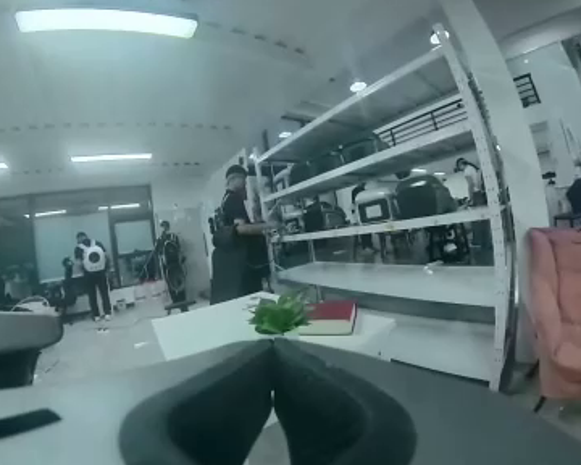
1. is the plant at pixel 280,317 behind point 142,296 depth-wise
no
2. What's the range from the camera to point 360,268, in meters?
roughly 2.09 m
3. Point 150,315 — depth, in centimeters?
roughly 350 cm
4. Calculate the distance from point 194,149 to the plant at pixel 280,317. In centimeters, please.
roughly 435 cm
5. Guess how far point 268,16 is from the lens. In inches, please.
roughly 64 in
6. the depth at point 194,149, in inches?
roughly 162 in
